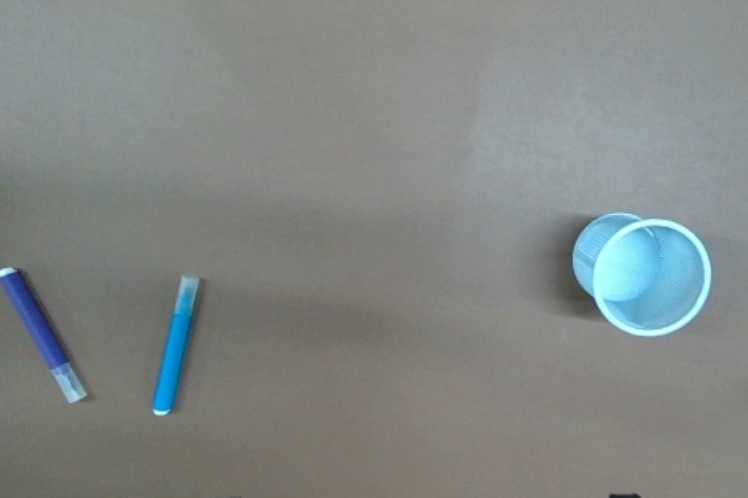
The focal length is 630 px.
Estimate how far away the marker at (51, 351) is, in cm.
55.5
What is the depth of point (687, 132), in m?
0.542
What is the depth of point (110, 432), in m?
0.581
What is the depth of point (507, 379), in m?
0.577
